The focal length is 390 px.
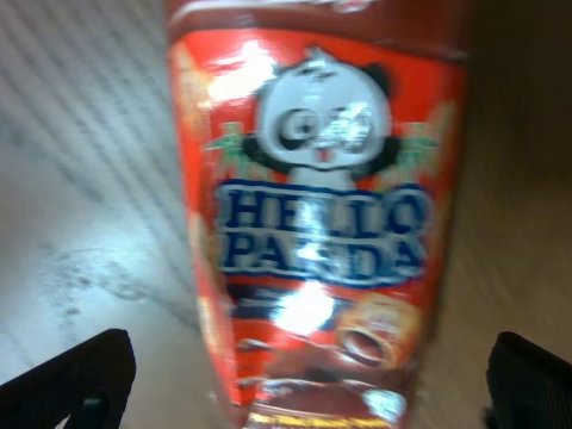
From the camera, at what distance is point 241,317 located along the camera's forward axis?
0.11 m

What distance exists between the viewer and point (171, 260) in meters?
0.15

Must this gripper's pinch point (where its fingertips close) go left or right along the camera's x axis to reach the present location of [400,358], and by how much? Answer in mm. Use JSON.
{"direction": "right", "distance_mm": 28}

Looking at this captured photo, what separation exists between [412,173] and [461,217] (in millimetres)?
60

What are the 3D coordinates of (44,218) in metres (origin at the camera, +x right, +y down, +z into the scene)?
(-0.087, 0.002, 0.144)

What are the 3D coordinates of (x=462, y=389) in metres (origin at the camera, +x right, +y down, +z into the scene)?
(0.079, 0.078, 0.168)

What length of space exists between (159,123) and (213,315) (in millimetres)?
65

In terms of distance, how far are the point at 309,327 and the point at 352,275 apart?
0.068 ft

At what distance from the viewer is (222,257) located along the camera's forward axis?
105 millimetres

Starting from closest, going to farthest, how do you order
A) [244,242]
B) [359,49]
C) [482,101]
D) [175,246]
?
[359,49] < [244,242] < [482,101] < [175,246]

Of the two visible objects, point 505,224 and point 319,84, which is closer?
point 319,84

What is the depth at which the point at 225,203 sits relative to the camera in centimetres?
9.9

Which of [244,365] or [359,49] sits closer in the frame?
[359,49]

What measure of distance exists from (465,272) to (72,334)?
0.525 feet

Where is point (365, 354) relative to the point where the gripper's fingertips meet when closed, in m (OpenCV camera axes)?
(0.018, 0.006, 0.014)

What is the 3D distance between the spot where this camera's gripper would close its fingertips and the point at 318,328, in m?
0.01

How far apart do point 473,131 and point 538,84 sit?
0.03 metres

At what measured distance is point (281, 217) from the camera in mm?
98

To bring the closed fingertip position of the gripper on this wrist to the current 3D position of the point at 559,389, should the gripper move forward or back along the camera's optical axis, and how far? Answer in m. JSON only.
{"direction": "back", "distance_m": 0.030}

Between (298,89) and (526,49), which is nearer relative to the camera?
(298,89)

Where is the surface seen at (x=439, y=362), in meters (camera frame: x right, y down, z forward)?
(0.066, 0.064, 0.162)

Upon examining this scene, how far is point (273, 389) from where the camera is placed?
12.0cm

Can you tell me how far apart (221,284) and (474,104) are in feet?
0.33

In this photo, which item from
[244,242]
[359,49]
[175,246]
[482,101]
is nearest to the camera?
[359,49]

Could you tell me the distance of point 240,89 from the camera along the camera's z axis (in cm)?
8.7

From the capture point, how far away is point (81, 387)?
7.9 centimetres

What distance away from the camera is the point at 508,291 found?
14.9 centimetres
